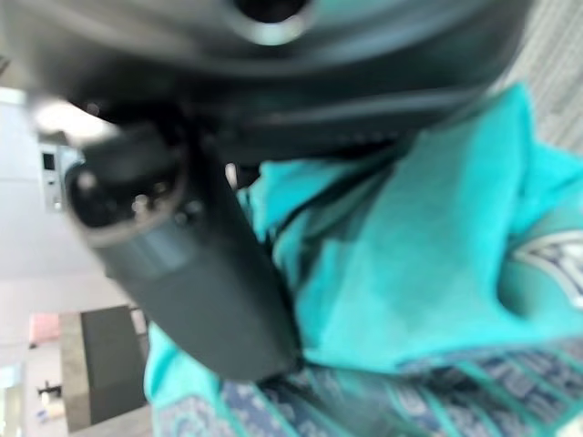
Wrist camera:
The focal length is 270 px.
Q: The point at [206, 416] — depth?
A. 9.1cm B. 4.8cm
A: A
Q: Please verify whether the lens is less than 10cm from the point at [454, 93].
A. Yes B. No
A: A
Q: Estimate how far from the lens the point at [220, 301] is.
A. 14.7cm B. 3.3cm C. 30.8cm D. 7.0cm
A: D
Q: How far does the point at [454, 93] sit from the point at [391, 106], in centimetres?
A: 1.4cm
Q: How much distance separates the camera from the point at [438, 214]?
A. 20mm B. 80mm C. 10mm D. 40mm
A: B
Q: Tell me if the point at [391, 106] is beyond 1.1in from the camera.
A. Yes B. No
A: A
